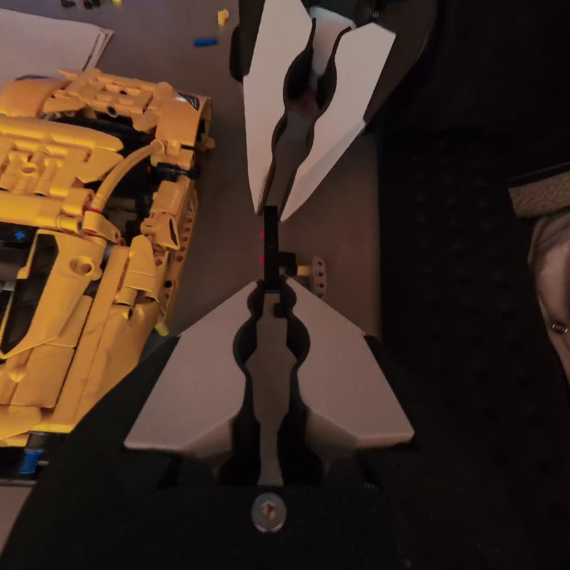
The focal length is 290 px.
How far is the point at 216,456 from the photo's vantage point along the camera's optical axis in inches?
2.55

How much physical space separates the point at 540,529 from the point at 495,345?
91mm

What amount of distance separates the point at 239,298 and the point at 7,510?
150 millimetres

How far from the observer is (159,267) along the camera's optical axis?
0.500 feet

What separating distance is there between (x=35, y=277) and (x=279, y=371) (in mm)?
128

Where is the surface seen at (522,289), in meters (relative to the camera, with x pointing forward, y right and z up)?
(0.200, 0.156, -0.005)

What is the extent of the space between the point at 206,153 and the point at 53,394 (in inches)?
8.28

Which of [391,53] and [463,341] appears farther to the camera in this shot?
[463,341]

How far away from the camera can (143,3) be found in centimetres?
34.3

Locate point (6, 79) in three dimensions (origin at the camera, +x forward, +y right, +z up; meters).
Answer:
(0.252, -0.233, 0.168)

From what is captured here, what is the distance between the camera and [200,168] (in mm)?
244

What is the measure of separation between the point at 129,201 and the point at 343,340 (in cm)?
16.1

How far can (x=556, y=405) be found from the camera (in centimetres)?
16.4

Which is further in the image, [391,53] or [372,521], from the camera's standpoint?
[391,53]

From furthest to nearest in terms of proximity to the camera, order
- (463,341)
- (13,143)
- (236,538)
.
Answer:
(463,341) > (13,143) > (236,538)

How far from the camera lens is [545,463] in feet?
0.487

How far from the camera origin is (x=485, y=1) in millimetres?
250

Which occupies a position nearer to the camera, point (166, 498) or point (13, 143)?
point (166, 498)

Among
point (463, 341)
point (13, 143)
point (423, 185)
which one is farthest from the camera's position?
point (423, 185)

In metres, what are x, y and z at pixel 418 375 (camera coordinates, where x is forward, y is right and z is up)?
(0.169, 0.077, -0.054)

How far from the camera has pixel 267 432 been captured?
0.521 ft

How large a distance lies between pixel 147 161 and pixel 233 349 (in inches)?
5.87

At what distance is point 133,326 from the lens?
0.132 m
